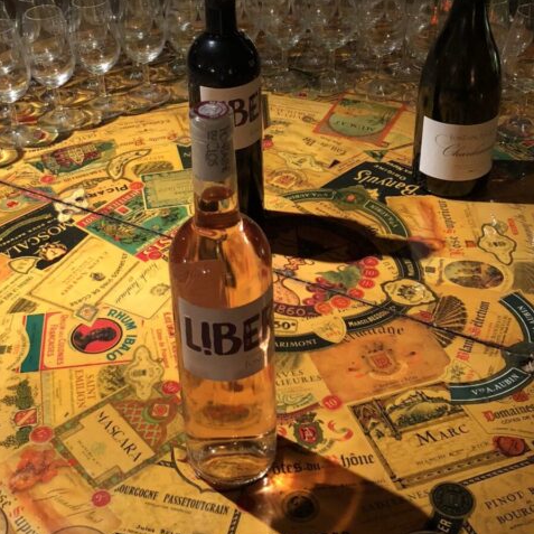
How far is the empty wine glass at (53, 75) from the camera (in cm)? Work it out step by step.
Edge pixels: (38, 5), (70, 131)
Actual span ~ 17.2 cm
Span in pixels = sqrt((70 - 38)**2 + (131 - 5)**2) = 130 px
Focal length ~ 930 px
Distance = focal length * actual span / span in pixels = 930 * 17.2 / 130 = 123.0 cm
